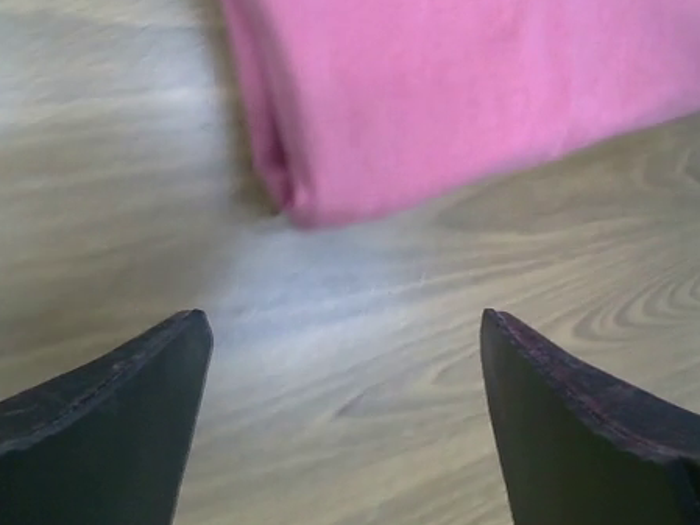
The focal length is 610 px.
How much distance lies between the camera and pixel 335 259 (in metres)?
0.218

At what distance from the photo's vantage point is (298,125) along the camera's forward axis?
0.599 feet

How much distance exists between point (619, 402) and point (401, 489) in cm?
17.8

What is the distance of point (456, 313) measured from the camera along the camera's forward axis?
9.75 inches

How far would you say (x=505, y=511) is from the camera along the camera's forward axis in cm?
28.0

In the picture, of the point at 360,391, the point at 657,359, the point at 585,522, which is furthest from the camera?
the point at 657,359

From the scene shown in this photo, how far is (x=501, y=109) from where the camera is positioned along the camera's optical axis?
0.214m

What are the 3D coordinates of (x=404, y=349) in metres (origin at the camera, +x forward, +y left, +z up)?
(0.239, -0.021, -0.034)

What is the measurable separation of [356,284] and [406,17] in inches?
3.65

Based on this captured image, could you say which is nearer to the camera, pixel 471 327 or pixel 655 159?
pixel 471 327

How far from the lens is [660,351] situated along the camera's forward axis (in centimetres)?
31.7

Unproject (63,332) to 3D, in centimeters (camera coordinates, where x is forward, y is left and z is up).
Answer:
(18.0, 8.4, -2.1)

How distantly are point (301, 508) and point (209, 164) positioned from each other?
0.427 feet

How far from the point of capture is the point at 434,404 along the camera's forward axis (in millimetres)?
250

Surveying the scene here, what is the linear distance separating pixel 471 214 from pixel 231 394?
0.115 metres

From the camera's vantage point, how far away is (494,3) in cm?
21.0

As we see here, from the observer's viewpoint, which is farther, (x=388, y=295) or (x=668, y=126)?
(x=668, y=126)

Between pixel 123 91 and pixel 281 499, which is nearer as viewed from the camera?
pixel 123 91

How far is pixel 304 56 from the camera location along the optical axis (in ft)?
0.589

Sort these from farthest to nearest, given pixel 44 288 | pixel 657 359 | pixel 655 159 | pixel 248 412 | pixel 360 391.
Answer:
pixel 657 359 > pixel 655 159 > pixel 360 391 > pixel 248 412 > pixel 44 288

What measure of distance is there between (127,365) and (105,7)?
0.115 m

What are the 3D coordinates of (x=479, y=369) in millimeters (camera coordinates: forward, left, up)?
(258, -55, -46)

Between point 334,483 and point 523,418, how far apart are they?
13.9 centimetres
